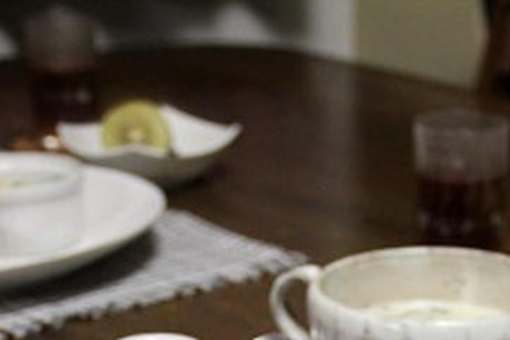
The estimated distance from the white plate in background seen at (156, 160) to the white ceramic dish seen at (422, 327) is 1.6 feet.
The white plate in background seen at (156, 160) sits 5.0 feet from the camera.
